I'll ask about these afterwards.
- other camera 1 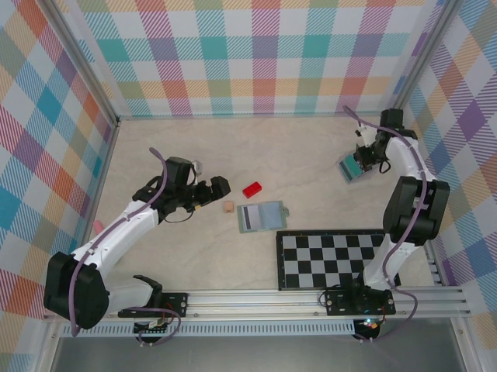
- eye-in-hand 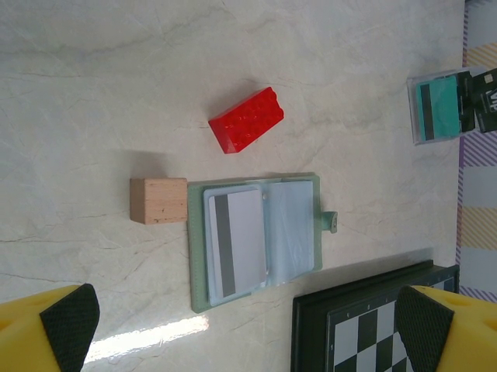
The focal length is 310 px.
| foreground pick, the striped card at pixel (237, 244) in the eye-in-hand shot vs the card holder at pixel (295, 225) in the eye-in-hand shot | striped card |
